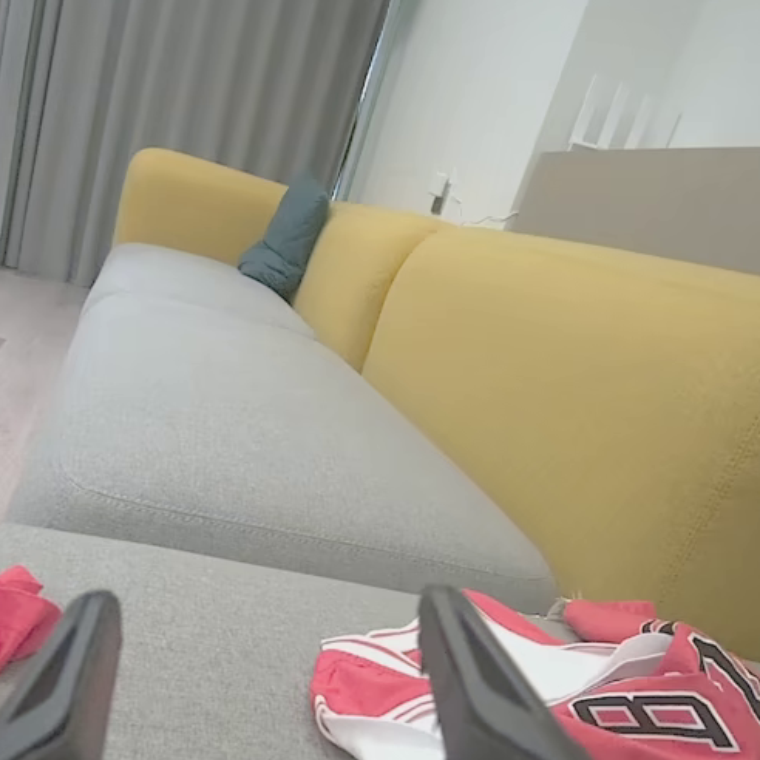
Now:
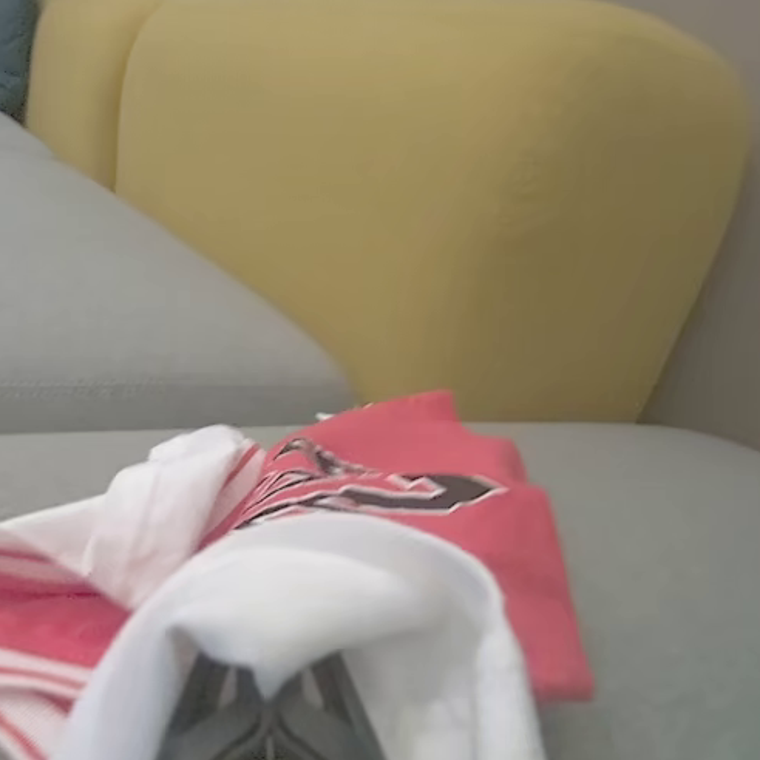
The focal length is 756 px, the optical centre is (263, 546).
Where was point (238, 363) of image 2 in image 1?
[460, 547]
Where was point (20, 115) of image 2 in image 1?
[291, 298]
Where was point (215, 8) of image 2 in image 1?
[484, 243]
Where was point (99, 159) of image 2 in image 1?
[354, 347]
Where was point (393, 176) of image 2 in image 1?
[629, 413]
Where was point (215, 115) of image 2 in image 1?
[470, 330]
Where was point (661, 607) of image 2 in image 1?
out of view
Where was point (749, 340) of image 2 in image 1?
out of view
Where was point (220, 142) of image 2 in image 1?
[470, 353]
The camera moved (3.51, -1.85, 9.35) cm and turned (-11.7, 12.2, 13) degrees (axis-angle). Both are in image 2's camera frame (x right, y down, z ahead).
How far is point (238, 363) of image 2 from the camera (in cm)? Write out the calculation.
Same point in image 1: (460, 547)
Lens distortion: small
Corrected for the turn = (460, 547) rotated by (11.7, -12.2, -13) degrees = (276, 367)
Shift in x = 276 - 238 = 38 px
Pixels from centre = 276 - 263 = 13 px
Depth = (focal length * move right - pixels from centre * move ahead) / shift = (756 * 3.51 - 13 * 9.35) / 38 = (2653.56 - 121.55) / 38 = 2532.01 / 38 = 66.6 cm
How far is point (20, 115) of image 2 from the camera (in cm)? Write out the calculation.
Same point in image 1: (291, 298)
Lens distortion: too large to triangulate
Depth by eye ≈ 210.7 cm
